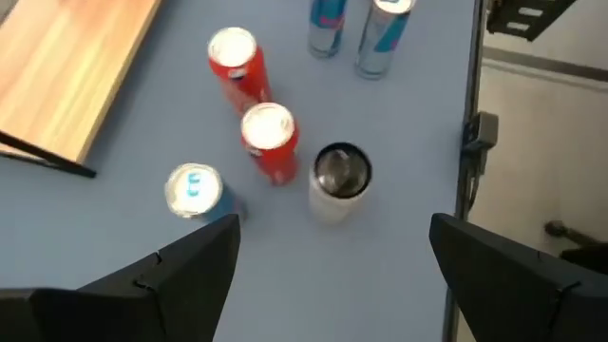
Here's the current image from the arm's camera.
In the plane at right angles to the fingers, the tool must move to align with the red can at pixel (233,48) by 0.10 m left and 0.07 m up.
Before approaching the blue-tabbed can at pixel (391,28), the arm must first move 0.10 m right and 0.10 m up.
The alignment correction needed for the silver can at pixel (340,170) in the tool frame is 0.02 m right and 0.04 m down.
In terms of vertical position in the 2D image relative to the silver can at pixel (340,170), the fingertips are further down.
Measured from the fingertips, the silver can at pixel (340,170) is 0.18 m away.
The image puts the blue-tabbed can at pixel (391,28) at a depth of 0.38 m.
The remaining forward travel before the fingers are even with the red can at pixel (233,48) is 0.28 m.
